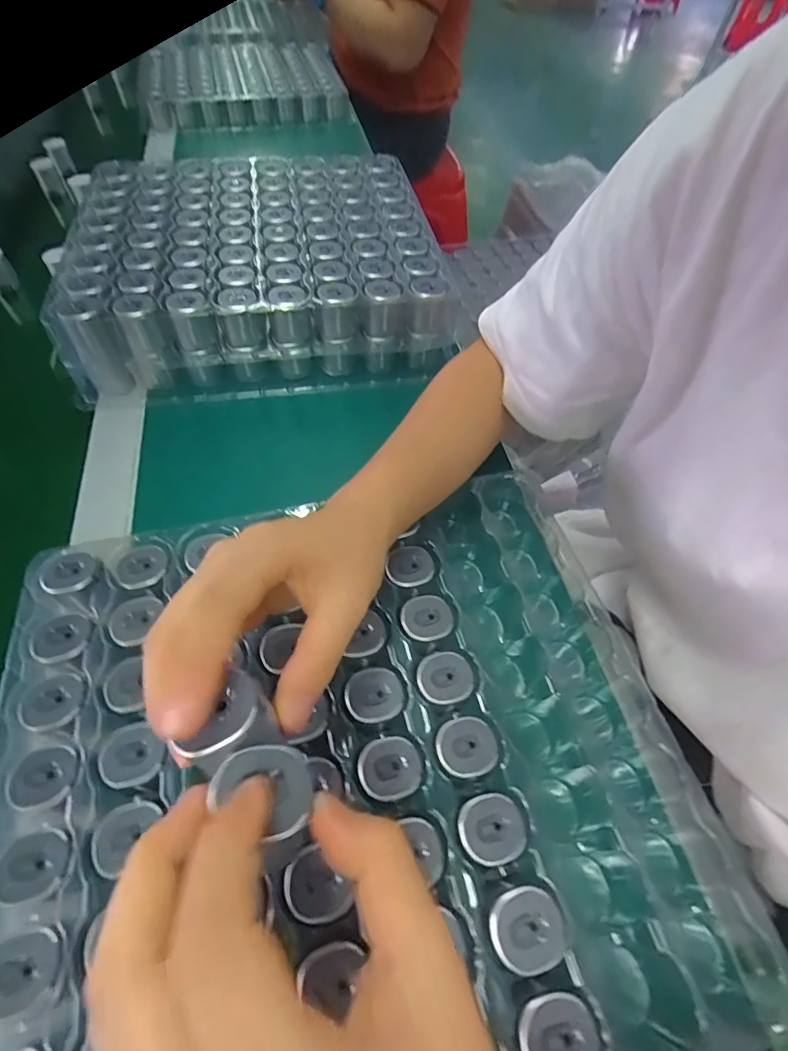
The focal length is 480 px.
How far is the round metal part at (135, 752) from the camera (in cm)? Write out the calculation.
Edge pixels: (97, 757), (164, 757)
Actual span ≈ 3.2 cm
Span in the image = 164 − 97 = 67 px
Depth = focal length × actual span / span in the image = 480 × 3.2 / 67 = 22.9 cm
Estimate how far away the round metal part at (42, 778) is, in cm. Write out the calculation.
Edge pixels: (6, 778), (76, 778)
Actual span ≈ 3.2 cm
Span in the image = 76 − 6 = 70 px
Depth = focal length × actual span / span in the image = 480 × 3.2 / 70 = 21.9 cm
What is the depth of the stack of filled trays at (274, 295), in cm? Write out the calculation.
Edge pixels: (41, 319), (454, 277)
Actual span ≈ 41.6 cm
Span in the image = √((454 − 41)² + (319 − 277)²) = 415 px
Depth = focal length × actual span / span in the image = 480 × 41.6 / 415 = 48.1 cm
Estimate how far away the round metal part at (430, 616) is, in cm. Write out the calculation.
Edge pixels: (399, 618), (454, 618)
Actual span ≈ 3.2 cm
Span in the image = 454 − 399 = 55 px
Depth = focal length × actual span / span in the image = 480 × 3.2 / 55 = 27.9 cm
